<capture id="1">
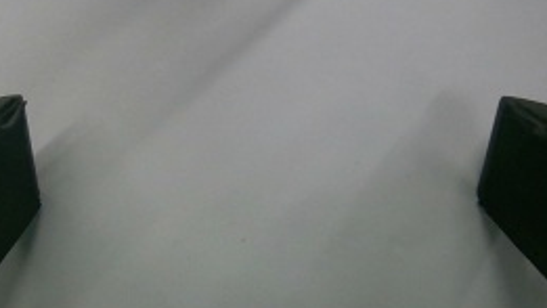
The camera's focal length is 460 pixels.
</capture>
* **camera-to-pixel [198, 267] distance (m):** 0.092
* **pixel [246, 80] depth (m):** 0.106
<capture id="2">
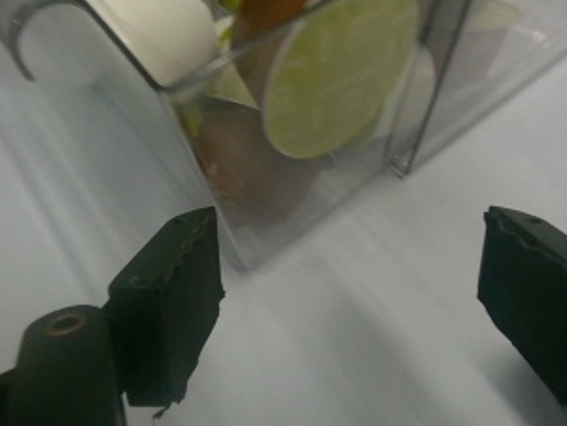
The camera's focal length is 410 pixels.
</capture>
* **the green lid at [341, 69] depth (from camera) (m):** 0.102
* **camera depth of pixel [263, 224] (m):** 0.158
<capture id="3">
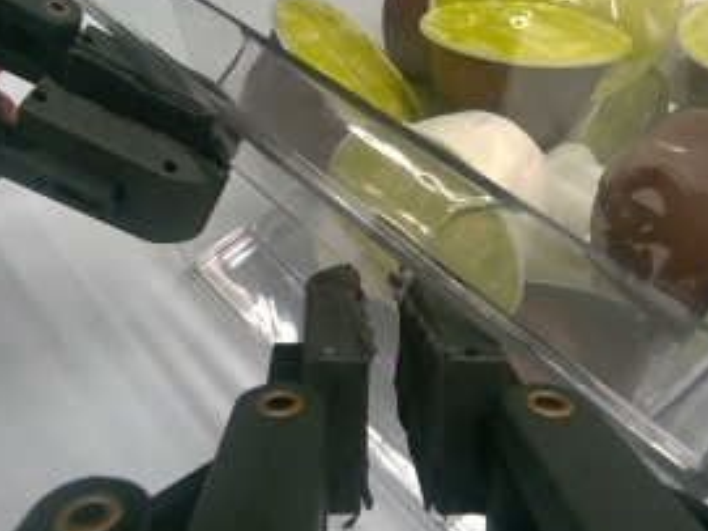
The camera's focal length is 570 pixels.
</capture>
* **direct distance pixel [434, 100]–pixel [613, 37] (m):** 0.045
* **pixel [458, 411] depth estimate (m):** 0.073
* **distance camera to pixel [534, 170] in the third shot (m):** 0.107
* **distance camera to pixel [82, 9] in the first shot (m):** 0.108
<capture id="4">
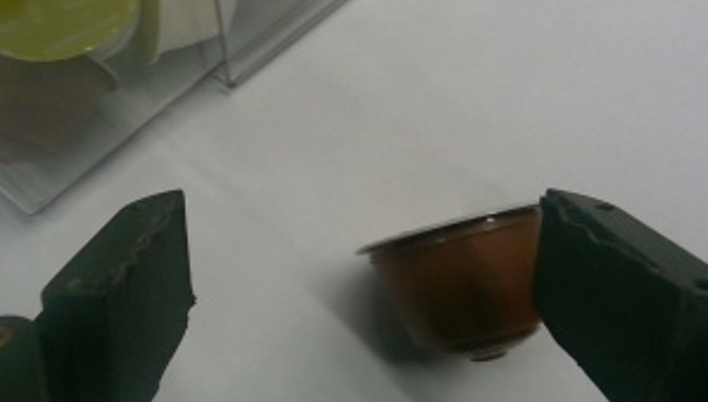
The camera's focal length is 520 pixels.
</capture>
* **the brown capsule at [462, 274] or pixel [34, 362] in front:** pixel [34, 362]
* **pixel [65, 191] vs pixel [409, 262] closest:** pixel [409, 262]
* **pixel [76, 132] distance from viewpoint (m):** 0.155
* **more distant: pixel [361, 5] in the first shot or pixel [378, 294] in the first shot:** pixel [361, 5] in the first shot
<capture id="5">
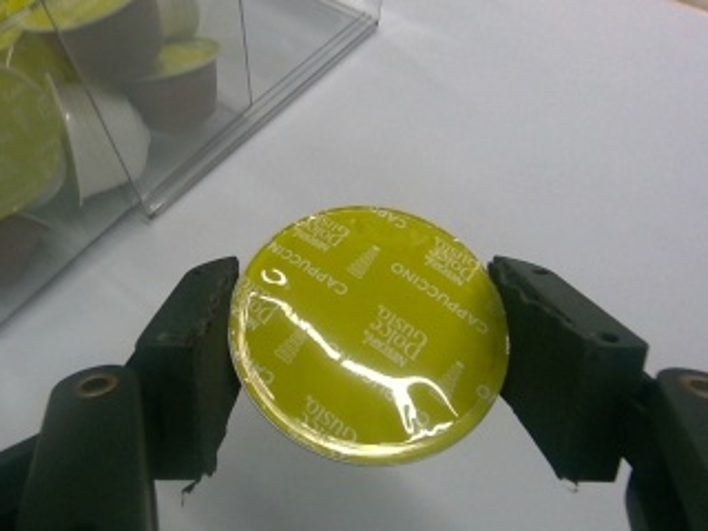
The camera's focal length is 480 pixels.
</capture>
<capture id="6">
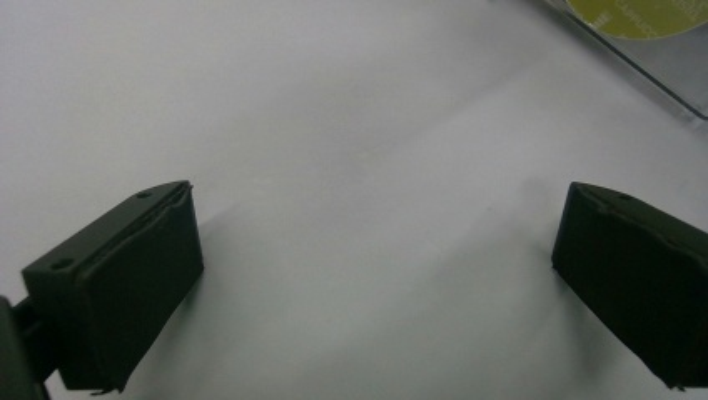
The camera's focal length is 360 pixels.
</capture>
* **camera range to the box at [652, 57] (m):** 0.124
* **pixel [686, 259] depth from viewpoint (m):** 0.057
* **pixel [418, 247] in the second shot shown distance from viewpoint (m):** 0.163
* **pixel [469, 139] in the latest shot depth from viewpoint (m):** 0.112
